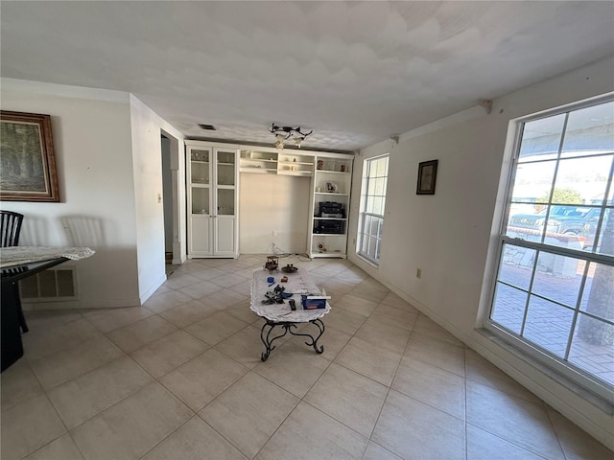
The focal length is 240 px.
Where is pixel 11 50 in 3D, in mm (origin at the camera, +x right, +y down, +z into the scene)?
(-2067, -1261, 1677)

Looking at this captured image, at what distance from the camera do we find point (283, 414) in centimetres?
147

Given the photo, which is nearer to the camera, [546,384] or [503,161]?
[546,384]

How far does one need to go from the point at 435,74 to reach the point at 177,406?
284 cm

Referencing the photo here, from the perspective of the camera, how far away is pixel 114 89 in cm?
230

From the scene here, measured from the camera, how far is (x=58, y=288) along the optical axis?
98.3 inches

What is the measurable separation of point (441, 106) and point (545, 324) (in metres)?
2.05

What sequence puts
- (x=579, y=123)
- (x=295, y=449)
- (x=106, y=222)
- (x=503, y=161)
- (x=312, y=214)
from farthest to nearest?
(x=312, y=214) → (x=106, y=222) → (x=503, y=161) → (x=579, y=123) → (x=295, y=449)

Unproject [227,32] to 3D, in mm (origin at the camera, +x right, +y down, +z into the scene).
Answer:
(-458, -1147, 1386)

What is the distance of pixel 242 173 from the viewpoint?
4.89 metres

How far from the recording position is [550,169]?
1.79m

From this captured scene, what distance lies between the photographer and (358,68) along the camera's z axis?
170cm

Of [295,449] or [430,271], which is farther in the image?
[430,271]

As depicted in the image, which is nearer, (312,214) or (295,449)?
(295,449)

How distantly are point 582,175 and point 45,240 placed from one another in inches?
179

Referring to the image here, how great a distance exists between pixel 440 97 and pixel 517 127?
67 cm

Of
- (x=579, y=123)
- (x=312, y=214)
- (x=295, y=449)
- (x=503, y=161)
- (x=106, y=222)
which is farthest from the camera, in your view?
(x=312, y=214)

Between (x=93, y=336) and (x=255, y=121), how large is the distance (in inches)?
112

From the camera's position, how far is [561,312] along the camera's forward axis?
1690mm

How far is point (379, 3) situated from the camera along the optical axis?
1120 millimetres

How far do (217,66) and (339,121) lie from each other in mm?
1592

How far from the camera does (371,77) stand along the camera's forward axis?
182 centimetres

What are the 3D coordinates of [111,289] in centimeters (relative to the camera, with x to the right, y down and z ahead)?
(-213, 65, 261)
